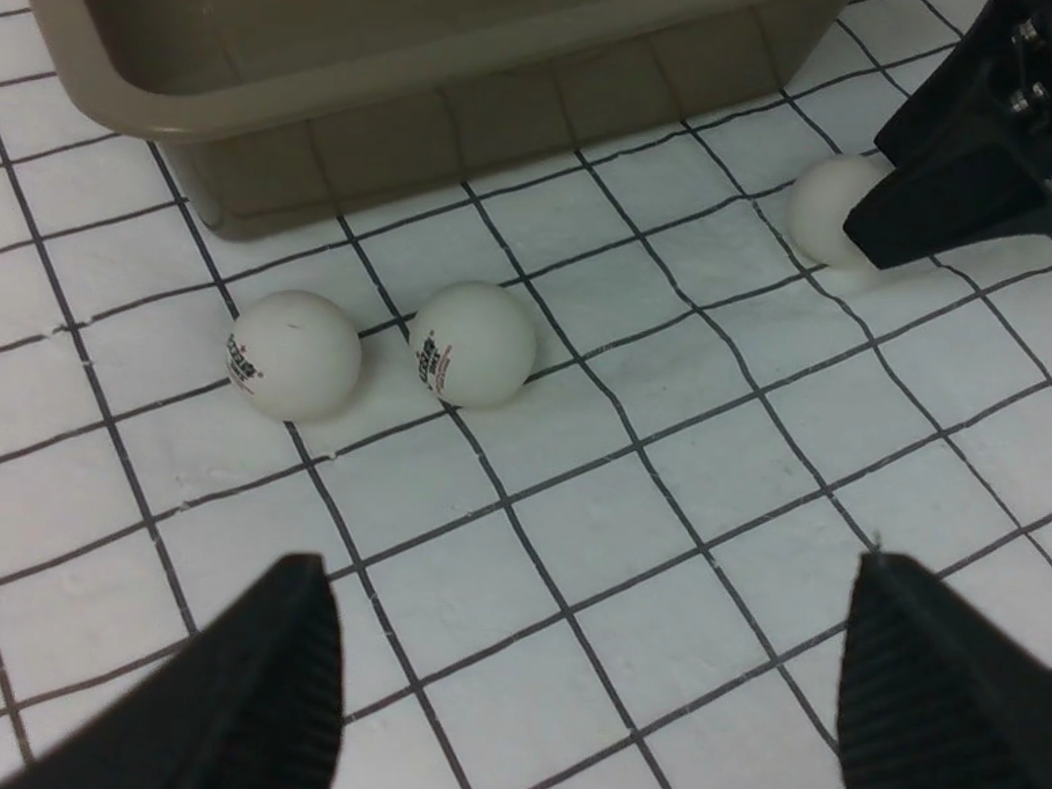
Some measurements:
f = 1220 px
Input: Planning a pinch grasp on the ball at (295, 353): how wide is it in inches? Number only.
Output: 1.6
